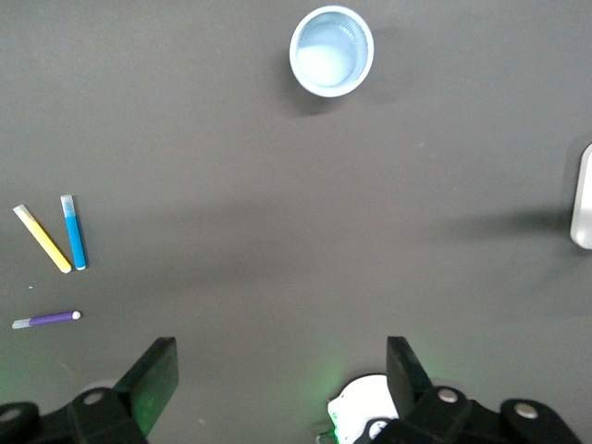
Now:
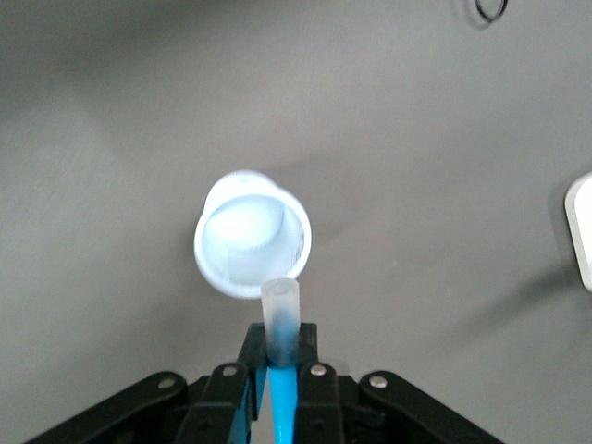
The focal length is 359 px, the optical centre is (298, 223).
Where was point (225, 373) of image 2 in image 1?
on the gripper
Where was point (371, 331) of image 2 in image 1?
[382, 194]
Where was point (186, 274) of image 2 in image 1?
[267, 87]
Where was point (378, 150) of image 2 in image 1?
[445, 44]
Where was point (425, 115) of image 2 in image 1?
[495, 28]
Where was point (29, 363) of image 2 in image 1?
[142, 111]
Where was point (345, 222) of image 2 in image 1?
[396, 94]
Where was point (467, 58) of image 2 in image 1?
out of view
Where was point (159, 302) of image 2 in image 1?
[241, 102]
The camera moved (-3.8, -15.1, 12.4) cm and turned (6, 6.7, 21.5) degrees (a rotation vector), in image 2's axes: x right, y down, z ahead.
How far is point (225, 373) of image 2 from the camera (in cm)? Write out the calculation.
In image 1: it moves with the camera, so can't triangulate
Estimated depth ≈ 11.7 cm
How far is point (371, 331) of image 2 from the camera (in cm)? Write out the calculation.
In image 1: (382, 194)
Lens distortion: small
Corrected for the turn = (382, 194) rotated by (-6, -6.7, -21.5) degrees = (330, 211)
Parallax in y = 211 − 331 = -120 px
Pixels from centre = 211 − 223 = -12 px
Depth = (focal length × move down − pixels from centre × move ahead) / parallax = (359 × (-15.1) − (-12) × 12.4) / (-120) = (-5420.9 − (-148.8)) / (-120) = -5272.1 / (-120) = 43.9 cm
